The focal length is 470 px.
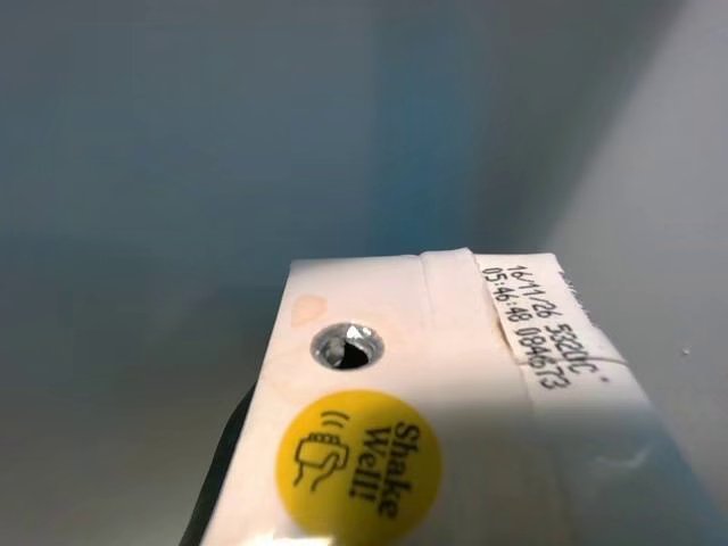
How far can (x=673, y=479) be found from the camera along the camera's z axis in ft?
0.197

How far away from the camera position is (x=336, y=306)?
0.233ft

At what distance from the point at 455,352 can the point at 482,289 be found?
0.012 meters

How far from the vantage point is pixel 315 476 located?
0.200ft

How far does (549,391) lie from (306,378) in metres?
0.034

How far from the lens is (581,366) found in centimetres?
6.4

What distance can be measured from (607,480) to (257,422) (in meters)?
0.047

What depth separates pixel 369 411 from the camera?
0.065 meters

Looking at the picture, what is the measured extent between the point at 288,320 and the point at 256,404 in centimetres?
1.3

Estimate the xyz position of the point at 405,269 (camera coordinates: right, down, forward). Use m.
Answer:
(0.006, -0.001, 0.077)

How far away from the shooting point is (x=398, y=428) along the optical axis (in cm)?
6.4

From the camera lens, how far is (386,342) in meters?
0.067

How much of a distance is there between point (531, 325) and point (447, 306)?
12mm

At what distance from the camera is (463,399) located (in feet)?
0.211

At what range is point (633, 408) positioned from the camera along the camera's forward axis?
64mm

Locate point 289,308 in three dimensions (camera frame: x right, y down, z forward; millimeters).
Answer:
(-12, 5, 72)

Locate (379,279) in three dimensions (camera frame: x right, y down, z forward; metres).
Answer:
(0.002, 0.001, 0.075)
